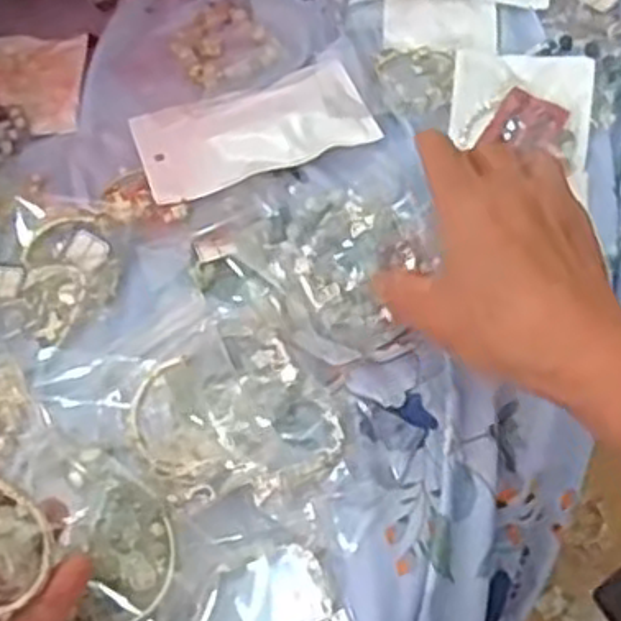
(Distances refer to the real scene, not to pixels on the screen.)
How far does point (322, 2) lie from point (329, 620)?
37.7 cm

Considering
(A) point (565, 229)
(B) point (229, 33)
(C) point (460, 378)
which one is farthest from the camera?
(B) point (229, 33)

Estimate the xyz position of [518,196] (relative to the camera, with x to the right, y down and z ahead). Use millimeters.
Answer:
(87, -48, 405)

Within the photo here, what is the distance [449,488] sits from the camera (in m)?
0.427

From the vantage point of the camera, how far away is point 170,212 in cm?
51.3

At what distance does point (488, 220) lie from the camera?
39.9 centimetres

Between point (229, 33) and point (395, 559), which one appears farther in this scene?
point (229, 33)

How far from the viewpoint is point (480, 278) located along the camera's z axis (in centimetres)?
39.2

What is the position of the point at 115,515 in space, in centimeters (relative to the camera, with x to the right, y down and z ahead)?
(-8.4, 8.8, 42.2)

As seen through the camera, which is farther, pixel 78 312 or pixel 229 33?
pixel 229 33

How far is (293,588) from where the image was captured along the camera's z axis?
405 millimetres

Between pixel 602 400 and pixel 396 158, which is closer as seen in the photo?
pixel 602 400

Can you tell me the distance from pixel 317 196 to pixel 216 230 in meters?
0.056

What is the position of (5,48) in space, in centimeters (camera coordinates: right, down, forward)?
(-18.5, -15.9, 59.6)

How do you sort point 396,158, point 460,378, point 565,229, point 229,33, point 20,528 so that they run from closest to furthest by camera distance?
point 20,528 < point 565,229 < point 460,378 < point 396,158 < point 229,33

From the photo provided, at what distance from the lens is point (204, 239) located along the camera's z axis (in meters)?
0.502

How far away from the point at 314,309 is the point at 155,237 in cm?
9.6

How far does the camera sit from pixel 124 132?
0.553 m

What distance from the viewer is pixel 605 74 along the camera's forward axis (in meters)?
0.546

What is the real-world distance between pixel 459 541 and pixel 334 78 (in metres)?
0.275

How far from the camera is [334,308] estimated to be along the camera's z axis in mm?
472

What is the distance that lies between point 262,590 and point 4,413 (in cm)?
14.4

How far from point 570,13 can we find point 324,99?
163 mm
